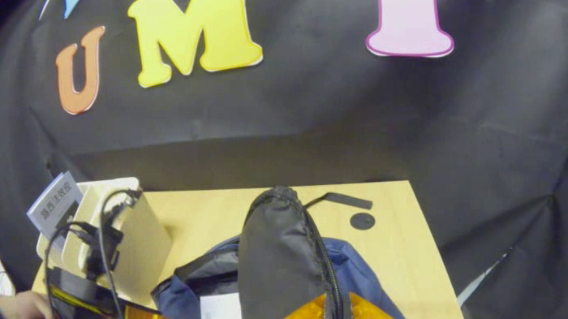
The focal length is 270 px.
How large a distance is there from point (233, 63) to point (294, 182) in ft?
1.262

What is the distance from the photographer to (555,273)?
373 millimetres

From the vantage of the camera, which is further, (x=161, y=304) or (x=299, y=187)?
(x=299, y=187)

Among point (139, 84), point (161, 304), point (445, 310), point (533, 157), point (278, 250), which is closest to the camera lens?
point (278, 250)

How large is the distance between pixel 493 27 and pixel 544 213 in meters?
0.596

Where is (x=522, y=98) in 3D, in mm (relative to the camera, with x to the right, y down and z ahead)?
(508, -189, 410)

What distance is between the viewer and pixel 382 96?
52.4 cm

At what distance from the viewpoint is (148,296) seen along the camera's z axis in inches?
17.23

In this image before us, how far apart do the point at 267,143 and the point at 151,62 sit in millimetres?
410

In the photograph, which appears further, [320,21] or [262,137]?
[262,137]

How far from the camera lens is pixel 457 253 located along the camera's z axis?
0.687 metres

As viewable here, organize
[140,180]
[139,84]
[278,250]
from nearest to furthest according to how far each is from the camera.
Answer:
[278,250] < [139,84] < [140,180]

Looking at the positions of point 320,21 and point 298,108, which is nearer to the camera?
point 320,21

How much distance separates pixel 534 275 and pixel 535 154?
17.06 inches

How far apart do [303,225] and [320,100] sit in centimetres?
44.1

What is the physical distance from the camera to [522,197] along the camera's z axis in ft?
1.666

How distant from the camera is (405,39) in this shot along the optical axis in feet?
1.427

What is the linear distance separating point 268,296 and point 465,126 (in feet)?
1.880

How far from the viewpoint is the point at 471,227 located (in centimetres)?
62.4

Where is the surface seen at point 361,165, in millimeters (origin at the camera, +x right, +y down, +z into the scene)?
(194, 13, 654)

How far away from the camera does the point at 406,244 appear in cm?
48.2

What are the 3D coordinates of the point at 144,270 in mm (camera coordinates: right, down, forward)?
(-307, 239, 458)

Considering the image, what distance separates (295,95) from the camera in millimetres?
568
